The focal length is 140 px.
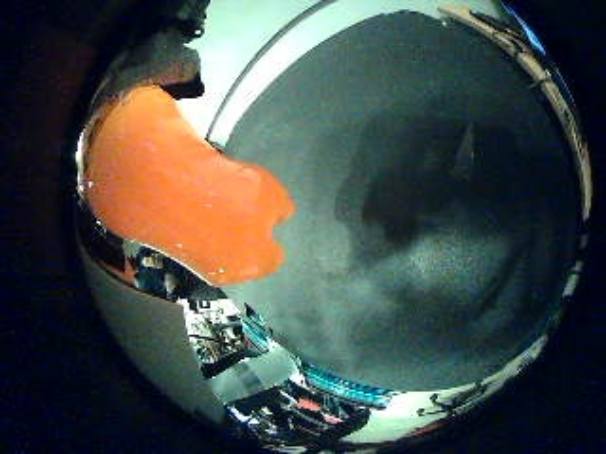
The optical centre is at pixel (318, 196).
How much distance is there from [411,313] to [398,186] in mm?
129

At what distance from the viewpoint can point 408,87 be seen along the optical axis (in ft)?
0.51

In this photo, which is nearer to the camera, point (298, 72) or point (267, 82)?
point (298, 72)

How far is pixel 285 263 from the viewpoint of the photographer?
20.6 cm

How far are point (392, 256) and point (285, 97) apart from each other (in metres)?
0.47

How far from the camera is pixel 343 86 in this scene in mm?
234

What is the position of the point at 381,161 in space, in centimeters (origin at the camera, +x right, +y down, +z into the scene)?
(6.2, -3.6, 15.8)

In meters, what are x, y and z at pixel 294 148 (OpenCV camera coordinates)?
(-0.063, -0.085, 0.264)

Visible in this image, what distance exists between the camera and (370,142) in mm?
173

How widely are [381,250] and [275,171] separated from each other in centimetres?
24.1

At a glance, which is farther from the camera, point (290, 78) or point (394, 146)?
point (290, 78)

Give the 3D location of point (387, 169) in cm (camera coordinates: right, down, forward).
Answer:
(6.6, -2.6, 15.2)

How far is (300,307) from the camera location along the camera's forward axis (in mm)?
170

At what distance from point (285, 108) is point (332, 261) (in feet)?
1.26

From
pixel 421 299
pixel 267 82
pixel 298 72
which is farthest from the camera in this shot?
pixel 267 82

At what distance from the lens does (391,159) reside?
5.98 inches

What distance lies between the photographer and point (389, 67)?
7.22 inches

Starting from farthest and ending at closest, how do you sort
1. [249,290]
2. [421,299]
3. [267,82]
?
[267,82] > [249,290] > [421,299]

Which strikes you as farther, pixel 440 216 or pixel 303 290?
pixel 303 290

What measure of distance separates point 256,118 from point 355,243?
56.4 centimetres

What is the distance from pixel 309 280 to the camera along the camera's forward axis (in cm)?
17.3

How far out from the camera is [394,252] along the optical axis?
4.96 inches

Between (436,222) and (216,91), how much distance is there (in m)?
1.09
